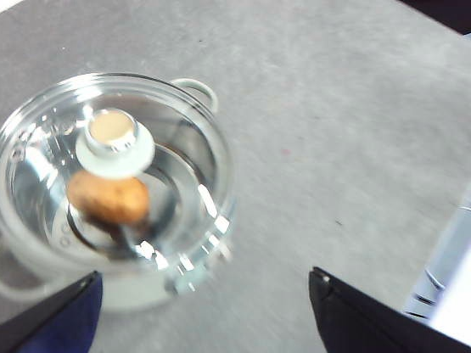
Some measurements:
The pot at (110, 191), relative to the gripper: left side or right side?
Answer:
Left
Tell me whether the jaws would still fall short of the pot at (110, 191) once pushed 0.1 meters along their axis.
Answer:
Yes
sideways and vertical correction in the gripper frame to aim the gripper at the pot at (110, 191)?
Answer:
Left: 0.100 meters; down: 0.058 meters
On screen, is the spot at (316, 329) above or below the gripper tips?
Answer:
Below
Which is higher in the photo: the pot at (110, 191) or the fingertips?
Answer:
The pot at (110, 191)
